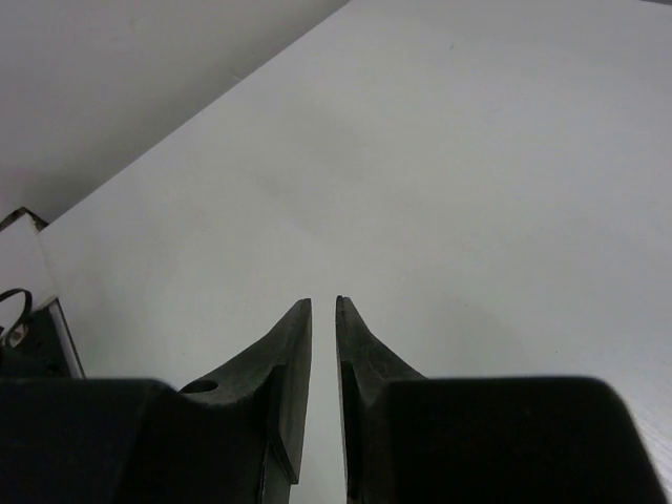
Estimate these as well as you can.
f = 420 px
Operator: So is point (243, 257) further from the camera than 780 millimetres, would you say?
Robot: No.
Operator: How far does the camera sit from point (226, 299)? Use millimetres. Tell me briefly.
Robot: I'd say 381 millimetres.
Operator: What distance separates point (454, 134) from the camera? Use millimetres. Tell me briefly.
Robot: Estimated at 409 millimetres.
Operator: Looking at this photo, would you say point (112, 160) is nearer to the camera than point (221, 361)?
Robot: No.
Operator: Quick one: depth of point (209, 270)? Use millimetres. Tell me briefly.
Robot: Point (209, 270) sits about 408 millimetres away.
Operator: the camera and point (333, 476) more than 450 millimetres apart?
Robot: No.
